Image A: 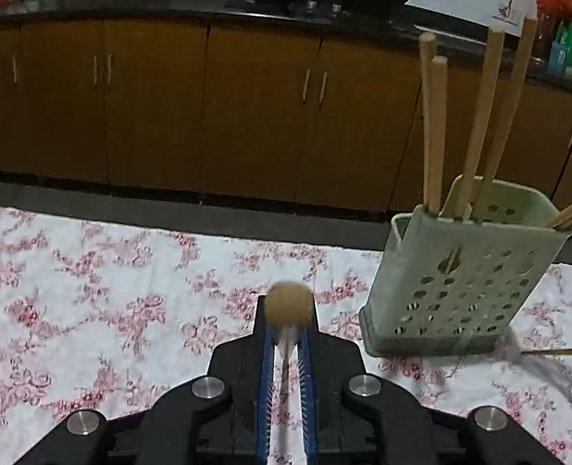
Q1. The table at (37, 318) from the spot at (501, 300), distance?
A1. 385 millimetres

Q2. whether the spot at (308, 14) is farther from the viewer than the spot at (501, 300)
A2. yes

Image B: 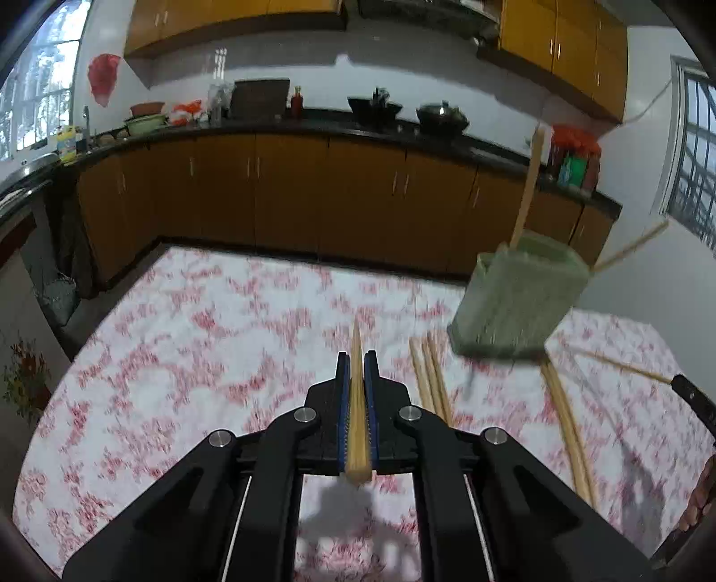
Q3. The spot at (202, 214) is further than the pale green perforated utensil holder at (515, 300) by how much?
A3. 1177 millimetres

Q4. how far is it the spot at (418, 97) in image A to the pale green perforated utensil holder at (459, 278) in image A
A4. 1245 millimetres

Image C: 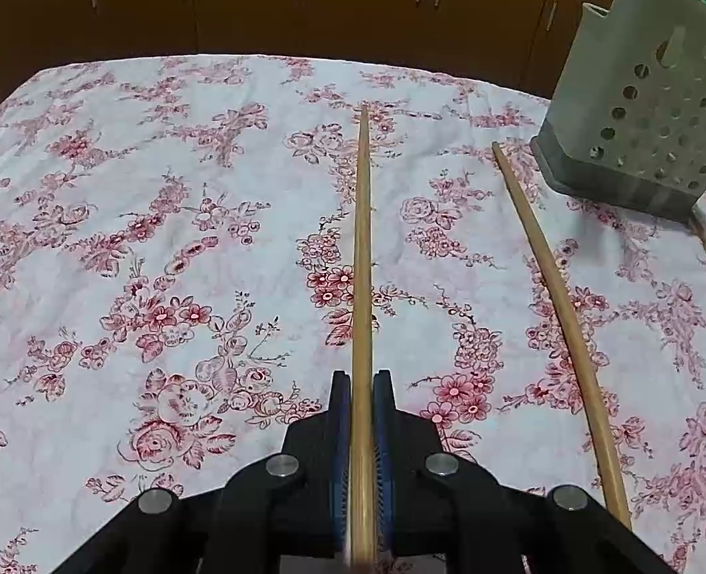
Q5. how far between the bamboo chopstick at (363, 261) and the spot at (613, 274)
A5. 129 millimetres

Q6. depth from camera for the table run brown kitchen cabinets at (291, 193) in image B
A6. 1351 millimetres

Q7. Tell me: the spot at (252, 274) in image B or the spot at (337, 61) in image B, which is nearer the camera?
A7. the spot at (252, 274) in image B

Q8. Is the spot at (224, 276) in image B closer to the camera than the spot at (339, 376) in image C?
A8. no

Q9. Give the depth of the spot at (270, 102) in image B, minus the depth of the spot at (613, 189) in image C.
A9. 1251 millimetres

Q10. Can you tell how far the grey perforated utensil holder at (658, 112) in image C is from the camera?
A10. 167 millimetres

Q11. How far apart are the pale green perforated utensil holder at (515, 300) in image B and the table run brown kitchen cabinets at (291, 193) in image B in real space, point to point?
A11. 1317 millimetres

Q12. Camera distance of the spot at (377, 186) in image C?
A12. 199 millimetres

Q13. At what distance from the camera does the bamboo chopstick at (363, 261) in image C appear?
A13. 165 millimetres

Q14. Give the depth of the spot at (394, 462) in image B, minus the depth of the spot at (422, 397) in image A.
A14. -228 millimetres

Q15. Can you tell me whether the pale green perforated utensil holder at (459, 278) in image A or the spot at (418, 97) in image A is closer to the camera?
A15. the pale green perforated utensil holder at (459, 278) in image A

